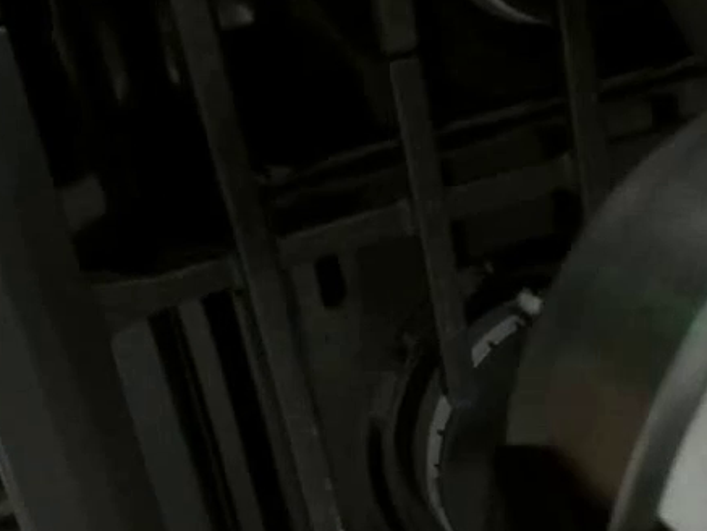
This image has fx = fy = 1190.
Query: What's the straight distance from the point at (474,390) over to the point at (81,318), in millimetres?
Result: 119 millimetres.
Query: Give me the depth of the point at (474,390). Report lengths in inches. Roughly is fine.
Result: 14 inches.
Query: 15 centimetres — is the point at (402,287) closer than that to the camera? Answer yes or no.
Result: No.
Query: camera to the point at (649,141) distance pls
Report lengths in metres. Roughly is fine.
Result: 0.35 metres.
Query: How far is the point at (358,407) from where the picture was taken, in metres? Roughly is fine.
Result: 0.38 metres.
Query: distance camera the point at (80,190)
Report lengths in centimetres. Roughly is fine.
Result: 32 centimetres.
